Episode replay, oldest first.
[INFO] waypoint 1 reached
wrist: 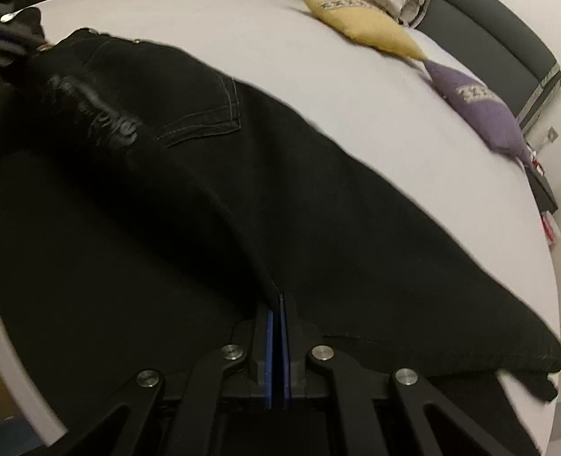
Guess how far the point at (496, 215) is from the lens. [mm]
367
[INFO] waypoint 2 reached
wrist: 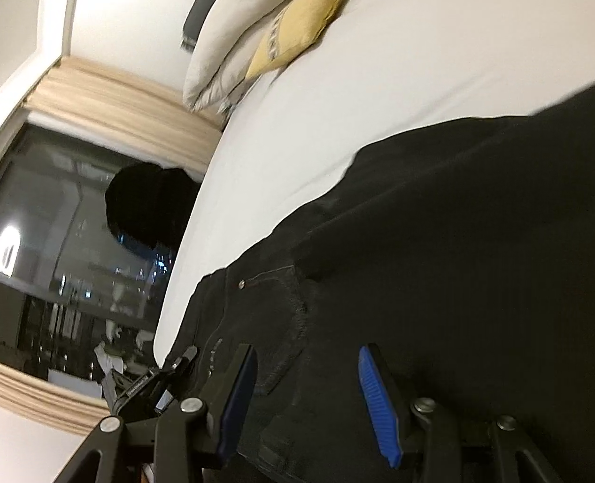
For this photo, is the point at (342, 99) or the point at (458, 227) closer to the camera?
point at (458, 227)
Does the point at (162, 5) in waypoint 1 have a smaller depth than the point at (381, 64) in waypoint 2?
No
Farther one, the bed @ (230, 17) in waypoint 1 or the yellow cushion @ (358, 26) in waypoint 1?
yellow cushion
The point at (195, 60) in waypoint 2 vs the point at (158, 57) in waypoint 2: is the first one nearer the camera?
Yes
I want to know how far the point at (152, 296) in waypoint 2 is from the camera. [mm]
2219
